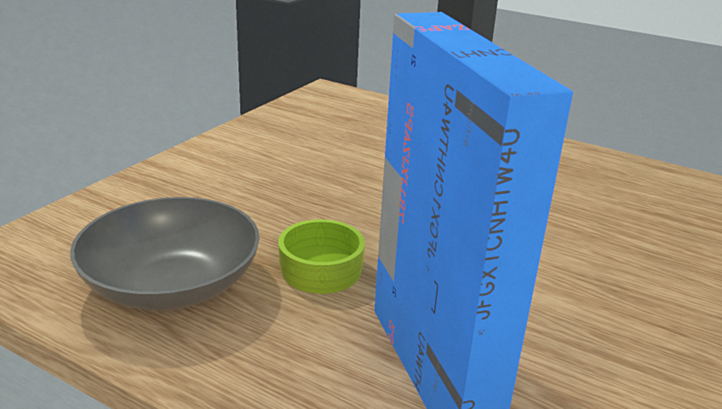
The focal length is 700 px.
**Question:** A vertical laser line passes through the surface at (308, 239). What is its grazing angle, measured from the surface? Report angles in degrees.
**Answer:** 4 degrees

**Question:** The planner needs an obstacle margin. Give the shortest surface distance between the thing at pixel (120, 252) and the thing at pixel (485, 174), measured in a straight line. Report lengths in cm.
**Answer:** 9.7 centimeters

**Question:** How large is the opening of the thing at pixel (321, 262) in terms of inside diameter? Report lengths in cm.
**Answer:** 6.4 centimeters

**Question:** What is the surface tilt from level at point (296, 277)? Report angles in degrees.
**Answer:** 86 degrees

